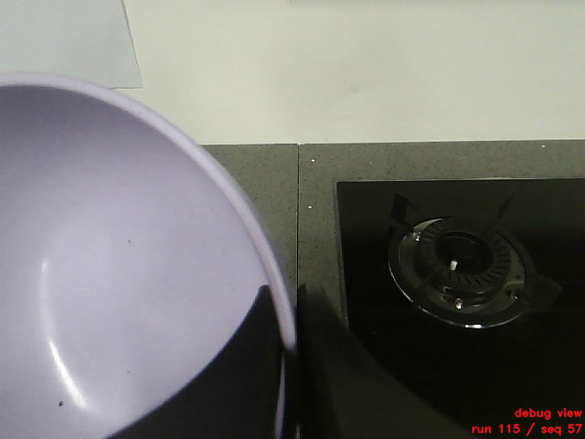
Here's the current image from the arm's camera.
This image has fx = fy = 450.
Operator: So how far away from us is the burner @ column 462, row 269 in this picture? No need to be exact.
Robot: 0.54 m
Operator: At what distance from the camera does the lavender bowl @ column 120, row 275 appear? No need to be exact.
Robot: 0.16 m
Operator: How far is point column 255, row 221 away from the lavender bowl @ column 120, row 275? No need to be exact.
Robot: 0.08 m
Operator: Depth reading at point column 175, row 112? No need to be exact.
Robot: 0.75 m
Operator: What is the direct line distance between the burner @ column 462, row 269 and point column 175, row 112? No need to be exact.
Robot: 0.50 m
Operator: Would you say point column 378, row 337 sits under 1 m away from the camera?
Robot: yes
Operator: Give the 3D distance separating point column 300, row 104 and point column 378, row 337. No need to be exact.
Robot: 0.40 m
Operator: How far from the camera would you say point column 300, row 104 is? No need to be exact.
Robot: 0.74 m
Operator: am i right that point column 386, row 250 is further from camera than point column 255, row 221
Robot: yes
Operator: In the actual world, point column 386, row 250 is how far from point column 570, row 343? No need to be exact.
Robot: 0.22 m
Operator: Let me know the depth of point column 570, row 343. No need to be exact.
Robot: 0.49 m
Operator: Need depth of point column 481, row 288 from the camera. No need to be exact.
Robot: 0.52 m
